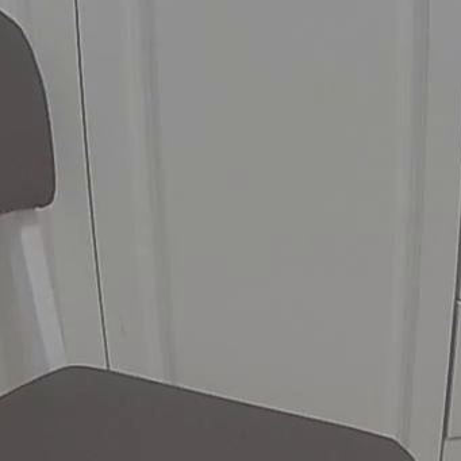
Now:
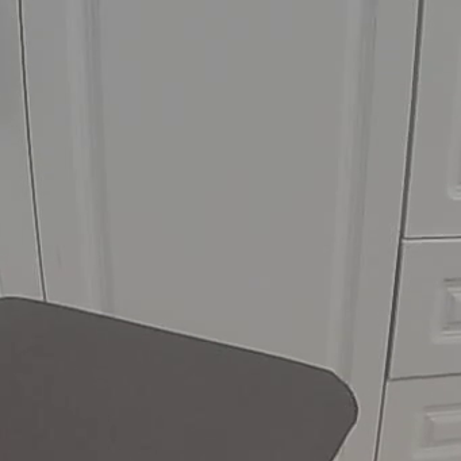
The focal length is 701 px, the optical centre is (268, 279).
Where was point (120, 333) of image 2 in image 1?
[185, 403]
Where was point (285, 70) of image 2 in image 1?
[339, 140]
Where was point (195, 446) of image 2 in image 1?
out of view
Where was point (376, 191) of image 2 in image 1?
[431, 255]
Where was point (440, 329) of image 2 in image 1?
out of view
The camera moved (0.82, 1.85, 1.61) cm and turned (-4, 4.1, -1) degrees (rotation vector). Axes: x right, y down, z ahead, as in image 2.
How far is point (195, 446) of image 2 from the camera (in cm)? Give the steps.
In image 1: out of view, so can't triangulate
Depth by eye ~ 44.0 cm
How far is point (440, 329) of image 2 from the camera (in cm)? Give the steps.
In image 1: out of view, so can't triangulate
Depth by eye ~ 84.4 cm
